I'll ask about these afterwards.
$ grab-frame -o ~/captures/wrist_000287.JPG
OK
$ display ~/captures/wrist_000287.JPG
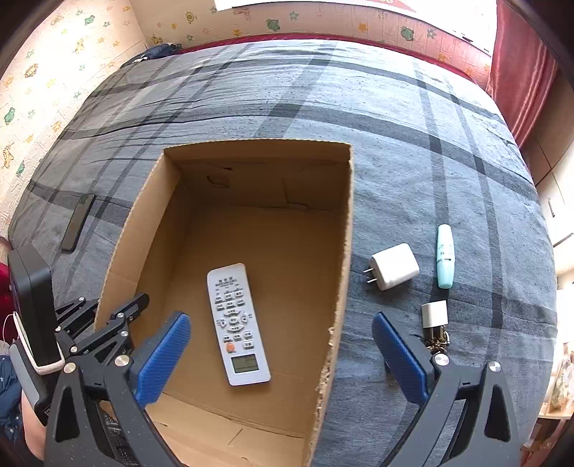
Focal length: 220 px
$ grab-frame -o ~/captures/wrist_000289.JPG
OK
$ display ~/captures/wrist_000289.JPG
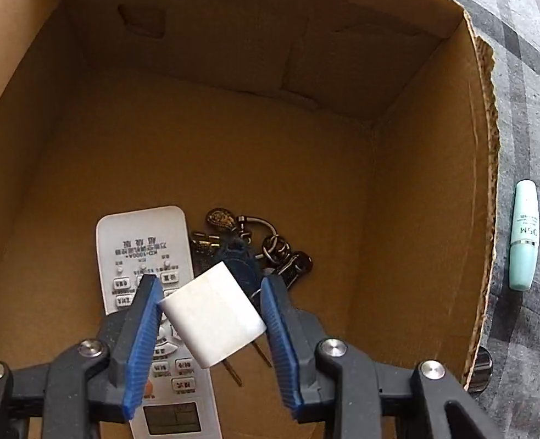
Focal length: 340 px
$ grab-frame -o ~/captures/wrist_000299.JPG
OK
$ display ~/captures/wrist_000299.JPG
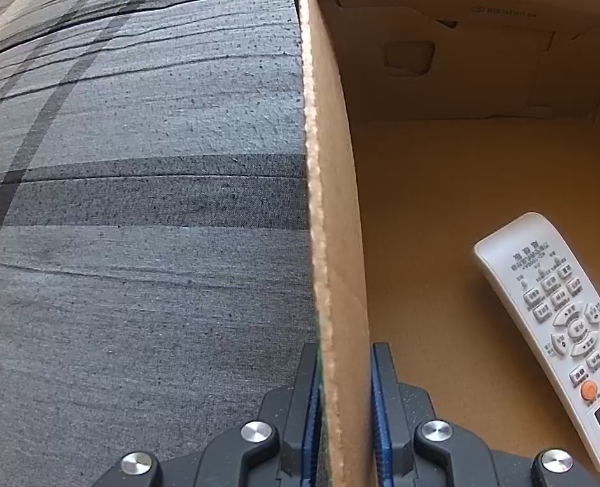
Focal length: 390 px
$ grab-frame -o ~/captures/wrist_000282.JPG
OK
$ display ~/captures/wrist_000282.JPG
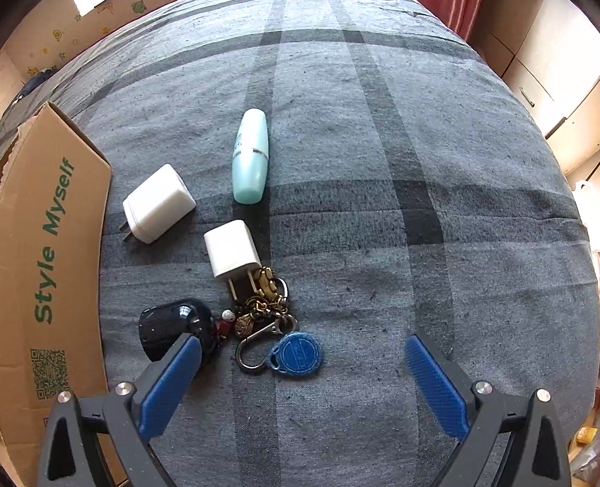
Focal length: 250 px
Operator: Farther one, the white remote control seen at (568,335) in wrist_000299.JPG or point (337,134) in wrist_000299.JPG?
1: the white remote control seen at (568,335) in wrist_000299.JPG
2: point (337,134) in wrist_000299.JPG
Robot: 1: the white remote control seen at (568,335) in wrist_000299.JPG
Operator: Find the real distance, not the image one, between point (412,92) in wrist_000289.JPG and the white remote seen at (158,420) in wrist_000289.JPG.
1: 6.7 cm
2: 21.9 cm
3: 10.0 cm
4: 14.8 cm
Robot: 2: 21.9 cm
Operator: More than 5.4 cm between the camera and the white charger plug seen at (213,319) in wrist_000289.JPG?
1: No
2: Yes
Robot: 2: Yes
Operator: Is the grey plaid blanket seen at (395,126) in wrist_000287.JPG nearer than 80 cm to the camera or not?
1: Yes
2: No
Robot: 1: Yes
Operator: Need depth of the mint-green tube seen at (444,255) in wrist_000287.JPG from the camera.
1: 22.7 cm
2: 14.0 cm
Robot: 1: 22.7 cm
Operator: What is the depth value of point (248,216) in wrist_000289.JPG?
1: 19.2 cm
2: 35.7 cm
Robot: 1: 19.2 cm
